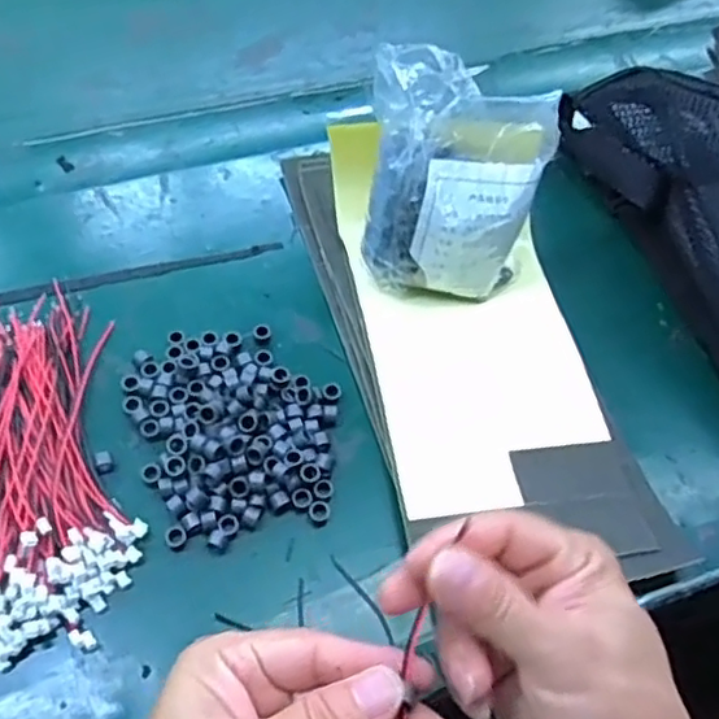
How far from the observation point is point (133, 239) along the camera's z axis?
1.531 ft

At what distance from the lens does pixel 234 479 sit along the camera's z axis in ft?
1.259

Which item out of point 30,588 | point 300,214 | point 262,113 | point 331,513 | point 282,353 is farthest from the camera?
point 262,113

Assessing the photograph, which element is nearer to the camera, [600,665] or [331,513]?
[600,665]

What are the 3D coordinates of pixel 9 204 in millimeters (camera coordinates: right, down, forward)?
(-218, -97, 468)

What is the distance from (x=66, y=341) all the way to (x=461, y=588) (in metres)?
0.264

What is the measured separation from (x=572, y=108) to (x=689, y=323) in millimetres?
167

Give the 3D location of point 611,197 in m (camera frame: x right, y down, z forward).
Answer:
(0.166, -0.107, 0.511)

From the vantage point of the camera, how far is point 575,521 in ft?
1.292

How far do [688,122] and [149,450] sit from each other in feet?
1.211

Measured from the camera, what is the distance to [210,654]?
27.2 centimetres

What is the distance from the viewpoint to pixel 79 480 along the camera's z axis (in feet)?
1.240

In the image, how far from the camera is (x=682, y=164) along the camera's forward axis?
0.478 metres

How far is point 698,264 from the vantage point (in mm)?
479

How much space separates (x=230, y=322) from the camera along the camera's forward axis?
1.459 feet

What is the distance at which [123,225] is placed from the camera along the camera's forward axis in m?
0.470

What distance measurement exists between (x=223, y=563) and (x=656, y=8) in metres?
0.600

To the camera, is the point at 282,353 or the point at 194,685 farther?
the point at 282,353

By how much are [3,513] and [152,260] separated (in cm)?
17.3

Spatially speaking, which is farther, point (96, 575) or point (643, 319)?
point (643, 319)

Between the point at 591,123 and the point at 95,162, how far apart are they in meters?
0.329

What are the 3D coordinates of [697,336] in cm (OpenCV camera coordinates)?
(20.2, -1.4, 47.1)

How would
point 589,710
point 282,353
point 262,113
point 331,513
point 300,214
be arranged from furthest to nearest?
point 262,113 > point 300,214 > point 282,353 > point 331,513 > point 589,710
